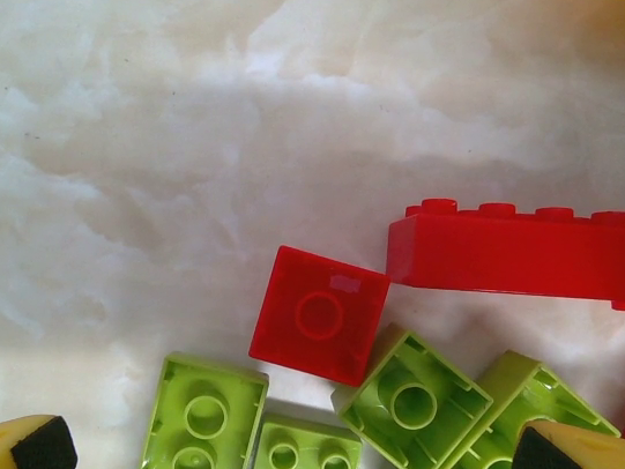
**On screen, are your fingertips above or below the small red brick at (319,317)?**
In the photo, the fingertips are below the small red brick at (319,317).

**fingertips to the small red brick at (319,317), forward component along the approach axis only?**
0.039 meters ahead.

